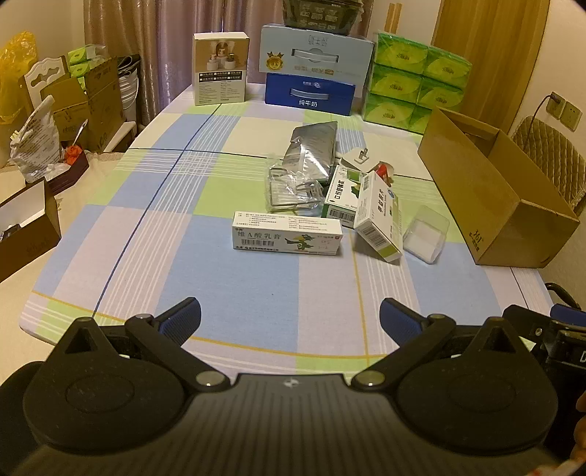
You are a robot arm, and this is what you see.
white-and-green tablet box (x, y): [377, 216]
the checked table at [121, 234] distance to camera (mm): 309
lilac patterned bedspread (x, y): Not in this picture.
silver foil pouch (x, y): [311, 152]
